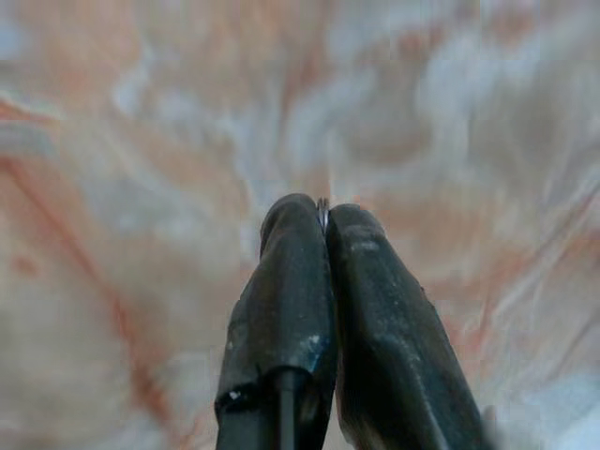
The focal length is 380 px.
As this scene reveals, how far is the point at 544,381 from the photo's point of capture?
1.843 ft

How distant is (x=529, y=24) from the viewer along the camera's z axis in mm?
204

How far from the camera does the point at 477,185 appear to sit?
26.1 cm

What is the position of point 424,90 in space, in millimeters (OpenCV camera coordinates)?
(69, -72, 205)

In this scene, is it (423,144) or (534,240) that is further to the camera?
(534,240)

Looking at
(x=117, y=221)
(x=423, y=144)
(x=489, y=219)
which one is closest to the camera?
(x=117, y=221)

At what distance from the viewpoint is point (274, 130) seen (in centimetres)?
19.2

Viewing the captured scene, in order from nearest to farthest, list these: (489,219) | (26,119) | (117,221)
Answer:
(26,119)
(117,221)
(489,219)

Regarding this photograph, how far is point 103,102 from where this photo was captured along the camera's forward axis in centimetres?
16.0

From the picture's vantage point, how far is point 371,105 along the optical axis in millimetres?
200

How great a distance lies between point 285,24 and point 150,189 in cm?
10.2

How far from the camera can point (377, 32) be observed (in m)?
0.179

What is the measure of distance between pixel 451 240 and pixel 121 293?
0.759ft

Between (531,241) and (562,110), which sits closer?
(562,110)

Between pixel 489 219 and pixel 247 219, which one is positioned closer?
pixel 247 219

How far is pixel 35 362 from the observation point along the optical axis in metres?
0.223

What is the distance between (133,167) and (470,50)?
184 millimetres

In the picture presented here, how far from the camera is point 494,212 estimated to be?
0.286m

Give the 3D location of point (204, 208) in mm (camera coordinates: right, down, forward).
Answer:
(-51, -8, 204)

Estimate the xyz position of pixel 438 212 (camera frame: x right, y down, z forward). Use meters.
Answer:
(0.098, -0.007, 0.263)

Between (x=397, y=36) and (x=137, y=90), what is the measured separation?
0.125 metres

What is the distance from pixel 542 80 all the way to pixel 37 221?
0.958 ft

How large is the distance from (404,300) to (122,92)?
152 millimetres
